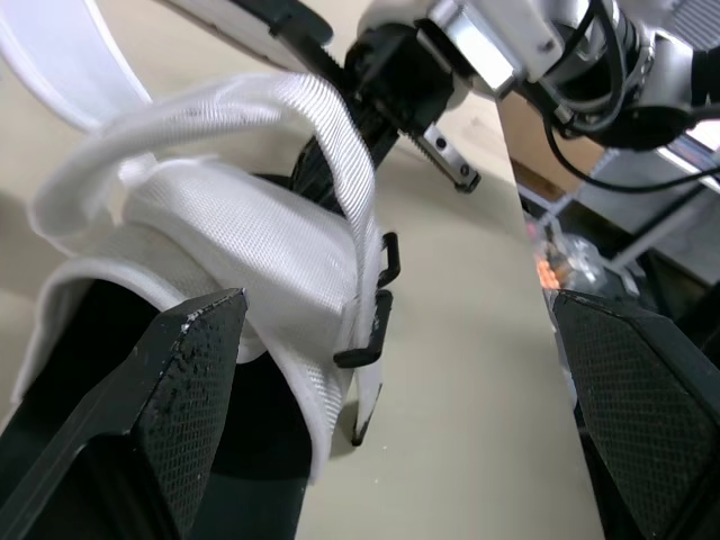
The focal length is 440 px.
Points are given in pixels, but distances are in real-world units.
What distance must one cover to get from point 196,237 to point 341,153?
0.158ft

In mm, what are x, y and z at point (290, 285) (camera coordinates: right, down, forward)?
(-21, 5, 133)

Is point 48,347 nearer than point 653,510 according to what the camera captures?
No

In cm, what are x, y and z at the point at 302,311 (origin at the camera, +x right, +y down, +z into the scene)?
(-1.8, 1.2, 13.4)

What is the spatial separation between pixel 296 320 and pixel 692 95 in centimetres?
33.8

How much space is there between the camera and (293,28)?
8.02 inches

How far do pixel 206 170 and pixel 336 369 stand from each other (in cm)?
7.6

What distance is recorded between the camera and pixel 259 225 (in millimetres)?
142

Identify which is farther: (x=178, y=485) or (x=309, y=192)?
(x=309, y=192)

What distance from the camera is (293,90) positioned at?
0.372 feet

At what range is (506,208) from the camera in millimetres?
378

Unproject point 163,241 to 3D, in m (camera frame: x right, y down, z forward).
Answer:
(-0.057, -0.008, 0.127)

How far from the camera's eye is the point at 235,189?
0.477ft

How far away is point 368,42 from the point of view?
201 millimetres

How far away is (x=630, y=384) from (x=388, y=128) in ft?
0.551

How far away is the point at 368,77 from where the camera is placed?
0.194m

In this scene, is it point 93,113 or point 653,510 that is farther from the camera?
point 93,113

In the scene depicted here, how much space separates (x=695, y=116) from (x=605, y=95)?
0.233 feet

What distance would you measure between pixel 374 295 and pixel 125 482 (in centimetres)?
8.9

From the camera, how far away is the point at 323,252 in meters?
0.155

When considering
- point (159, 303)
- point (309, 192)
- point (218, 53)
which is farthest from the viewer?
point (218, 53)

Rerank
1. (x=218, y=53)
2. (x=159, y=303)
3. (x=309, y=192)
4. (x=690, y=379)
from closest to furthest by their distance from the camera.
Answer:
(x=690, y=379)
(x=159, y=303)
(x=309, y=192)
(x=218, y=53)

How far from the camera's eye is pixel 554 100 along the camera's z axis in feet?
1.050
